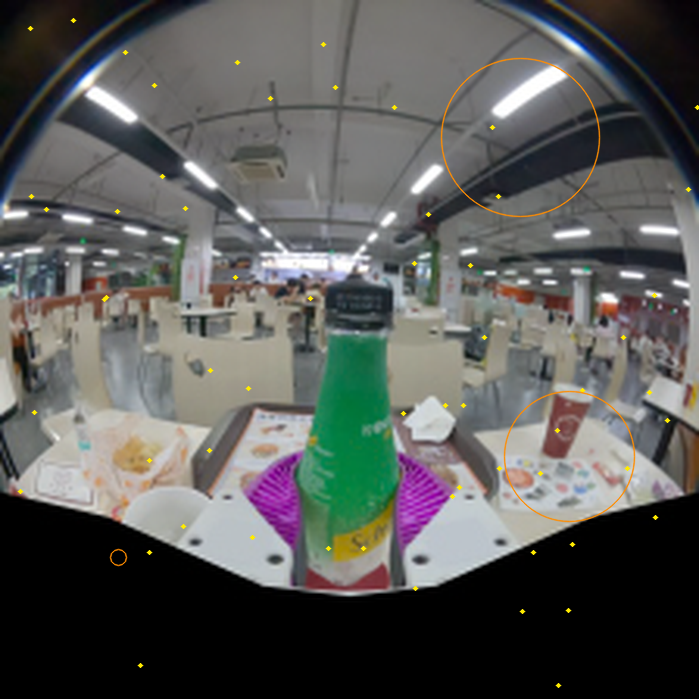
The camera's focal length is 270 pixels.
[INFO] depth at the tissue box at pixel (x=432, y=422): 47 cm
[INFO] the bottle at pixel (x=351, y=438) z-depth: 9 cm
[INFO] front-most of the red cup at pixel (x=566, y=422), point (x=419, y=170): The red cup at pixel (x=566, y=422)
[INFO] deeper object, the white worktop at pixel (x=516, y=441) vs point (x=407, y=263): Point (x=407, y=263)
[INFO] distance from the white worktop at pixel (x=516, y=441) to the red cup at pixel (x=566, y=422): 12 cm
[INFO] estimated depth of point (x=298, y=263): 667 cm
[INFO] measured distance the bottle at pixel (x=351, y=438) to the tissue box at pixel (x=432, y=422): 42 cm
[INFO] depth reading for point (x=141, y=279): 583 cm
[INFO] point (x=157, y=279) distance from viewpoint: 596 cm
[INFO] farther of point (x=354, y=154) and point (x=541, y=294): Point (x=541, y=294)
